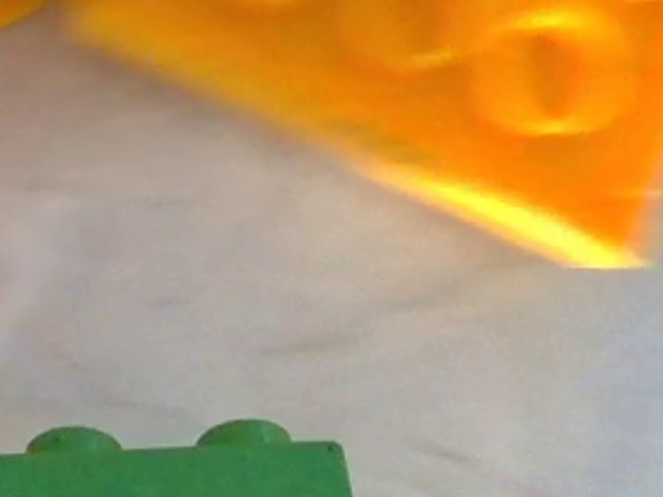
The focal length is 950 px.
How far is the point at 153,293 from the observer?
10.6 centimetres

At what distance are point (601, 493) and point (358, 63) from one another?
0.060 m

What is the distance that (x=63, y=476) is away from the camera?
7.5 cm

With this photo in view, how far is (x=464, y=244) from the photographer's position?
11.6 cm

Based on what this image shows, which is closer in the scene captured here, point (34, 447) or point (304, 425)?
point (34, 447)

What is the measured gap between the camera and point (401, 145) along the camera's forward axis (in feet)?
0.332

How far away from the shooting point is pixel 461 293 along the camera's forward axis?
0.116m

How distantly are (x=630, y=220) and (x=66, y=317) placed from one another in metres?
0.061

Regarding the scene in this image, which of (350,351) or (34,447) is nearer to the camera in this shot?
(34,447)

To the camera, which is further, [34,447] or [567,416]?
[567,416]

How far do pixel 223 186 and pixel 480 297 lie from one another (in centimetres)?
3.3

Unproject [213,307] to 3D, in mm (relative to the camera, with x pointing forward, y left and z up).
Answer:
(107, 13, -7)

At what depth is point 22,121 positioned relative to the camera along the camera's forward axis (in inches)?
4.04

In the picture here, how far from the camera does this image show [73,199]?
10.4cm

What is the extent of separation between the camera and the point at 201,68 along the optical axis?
9.6 centimetres

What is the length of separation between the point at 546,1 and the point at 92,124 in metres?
0.050

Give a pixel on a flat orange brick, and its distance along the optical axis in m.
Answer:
[411, 25], 0.103 m

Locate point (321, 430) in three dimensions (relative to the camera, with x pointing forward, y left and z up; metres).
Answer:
(0.110, 0.001, -0.021)
